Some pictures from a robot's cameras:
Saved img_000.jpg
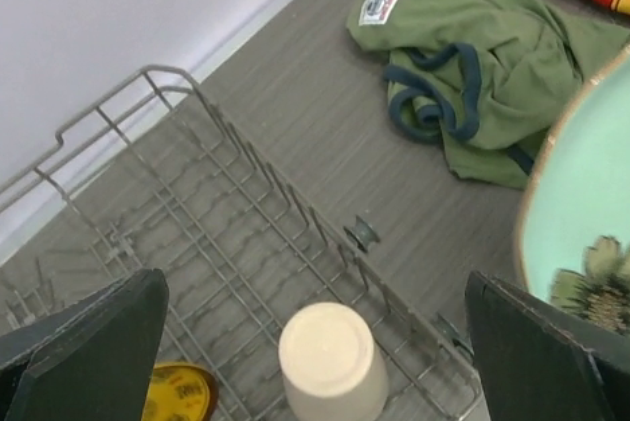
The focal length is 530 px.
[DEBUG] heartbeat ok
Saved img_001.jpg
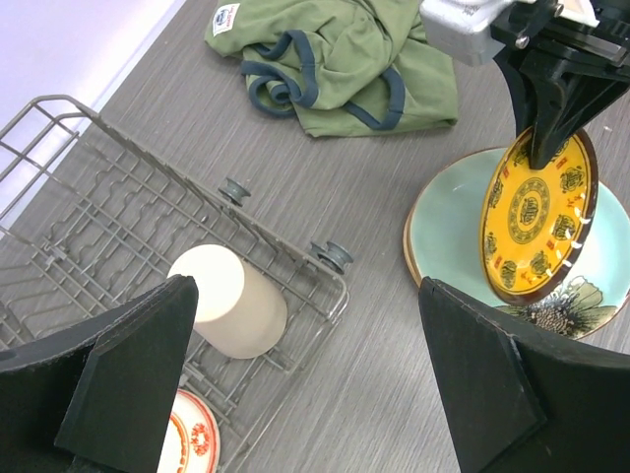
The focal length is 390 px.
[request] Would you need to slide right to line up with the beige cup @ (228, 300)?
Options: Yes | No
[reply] No
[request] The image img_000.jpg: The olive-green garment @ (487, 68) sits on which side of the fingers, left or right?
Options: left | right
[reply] right
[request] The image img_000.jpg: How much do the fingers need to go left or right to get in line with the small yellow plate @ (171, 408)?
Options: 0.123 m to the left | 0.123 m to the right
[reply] 0.123 m to the left
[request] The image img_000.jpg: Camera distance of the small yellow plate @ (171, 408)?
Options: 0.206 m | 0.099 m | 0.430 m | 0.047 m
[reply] 0.430 m
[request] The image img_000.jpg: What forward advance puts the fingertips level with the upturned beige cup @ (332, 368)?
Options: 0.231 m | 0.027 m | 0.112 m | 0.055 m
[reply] 0.055 m
